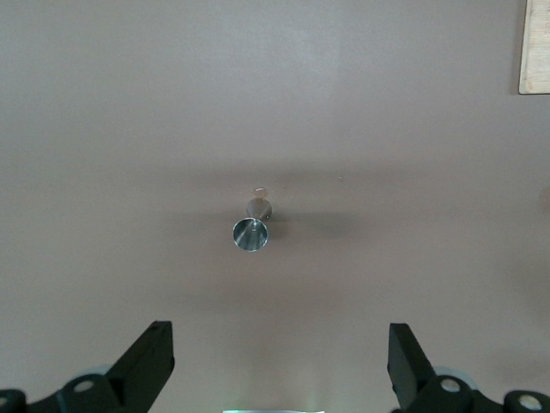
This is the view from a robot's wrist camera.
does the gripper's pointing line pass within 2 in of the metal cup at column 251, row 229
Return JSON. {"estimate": false}
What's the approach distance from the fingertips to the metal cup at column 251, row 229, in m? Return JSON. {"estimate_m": 0.331}
